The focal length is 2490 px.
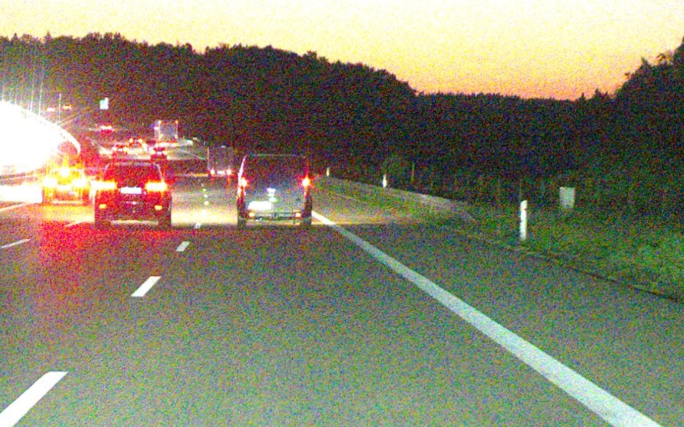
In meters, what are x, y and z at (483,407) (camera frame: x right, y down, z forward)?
(0.96, 1.31, 16.92)

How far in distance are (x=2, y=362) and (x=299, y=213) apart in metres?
43.5

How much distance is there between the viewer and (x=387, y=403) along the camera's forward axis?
17.2 m

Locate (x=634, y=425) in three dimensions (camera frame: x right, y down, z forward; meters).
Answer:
(1.88, 1.35, 16.00)

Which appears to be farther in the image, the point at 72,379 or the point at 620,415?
the point at 72,379

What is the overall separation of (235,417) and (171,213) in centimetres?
4618

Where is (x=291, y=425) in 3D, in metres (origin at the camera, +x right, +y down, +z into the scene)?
(-0.31, 1.31, 15.43)

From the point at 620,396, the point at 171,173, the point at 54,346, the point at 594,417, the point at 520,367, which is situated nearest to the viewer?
the point at 594,417

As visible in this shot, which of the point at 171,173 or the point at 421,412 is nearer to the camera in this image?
the point at 421,412

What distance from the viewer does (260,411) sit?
54.1 ft

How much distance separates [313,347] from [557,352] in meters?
2.20

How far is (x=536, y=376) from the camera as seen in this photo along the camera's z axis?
19628 mm

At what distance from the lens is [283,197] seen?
6354 centimetres

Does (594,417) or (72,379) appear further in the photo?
(72,379)

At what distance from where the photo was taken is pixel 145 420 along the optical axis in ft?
51.8

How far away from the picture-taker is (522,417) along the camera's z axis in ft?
53.6

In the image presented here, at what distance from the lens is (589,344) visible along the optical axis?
77.1 ft

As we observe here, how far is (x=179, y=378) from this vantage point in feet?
61.6

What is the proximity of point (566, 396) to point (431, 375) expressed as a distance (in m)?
1.86

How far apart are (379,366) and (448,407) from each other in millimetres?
3612

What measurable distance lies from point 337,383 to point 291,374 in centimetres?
96

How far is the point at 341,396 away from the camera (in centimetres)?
1744

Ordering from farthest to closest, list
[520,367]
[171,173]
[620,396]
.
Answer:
[171,173]
[520,367]
[620,396]
